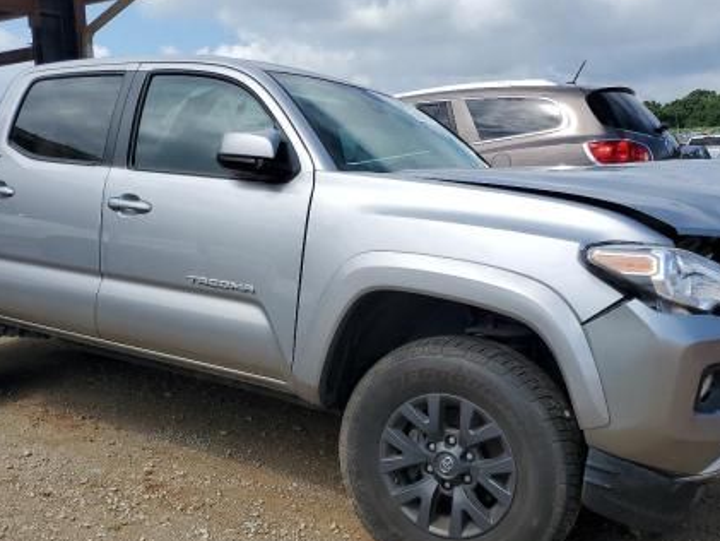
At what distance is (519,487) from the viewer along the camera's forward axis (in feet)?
9.45

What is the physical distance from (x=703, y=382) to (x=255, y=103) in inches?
80.9

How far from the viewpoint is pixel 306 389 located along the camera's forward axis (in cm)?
338

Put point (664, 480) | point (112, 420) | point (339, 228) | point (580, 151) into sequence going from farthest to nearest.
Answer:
1. point (580, 151)
2. point (112, 420)
3. point (339, 228)
4. point (664, 480)

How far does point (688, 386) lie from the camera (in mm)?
2694

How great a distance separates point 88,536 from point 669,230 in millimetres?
2384

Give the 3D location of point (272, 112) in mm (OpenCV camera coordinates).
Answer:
(-356, -640, 3637)

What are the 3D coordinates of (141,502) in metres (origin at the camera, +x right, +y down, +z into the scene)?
(-0.92, 0.98, 3.67)

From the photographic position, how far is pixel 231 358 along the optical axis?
3.57 meters

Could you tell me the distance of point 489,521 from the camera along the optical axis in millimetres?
2934

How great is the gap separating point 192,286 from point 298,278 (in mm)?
546

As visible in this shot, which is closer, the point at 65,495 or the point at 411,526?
the point at 411,526

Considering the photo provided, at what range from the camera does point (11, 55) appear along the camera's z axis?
11106 millimetres

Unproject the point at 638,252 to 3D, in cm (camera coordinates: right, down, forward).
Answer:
(84, -5, 274)

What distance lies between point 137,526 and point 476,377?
1.52 m

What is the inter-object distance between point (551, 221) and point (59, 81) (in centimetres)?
277

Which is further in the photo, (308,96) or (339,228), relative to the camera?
(308,96)

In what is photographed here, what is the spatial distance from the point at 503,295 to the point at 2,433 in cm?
288

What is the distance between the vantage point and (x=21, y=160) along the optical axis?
4368 mm

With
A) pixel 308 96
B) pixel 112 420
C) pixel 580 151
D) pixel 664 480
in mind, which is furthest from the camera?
pixel 580 151

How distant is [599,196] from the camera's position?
2.93m

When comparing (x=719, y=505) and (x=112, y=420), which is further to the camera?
(x=112, y=420)

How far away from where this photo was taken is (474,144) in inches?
313
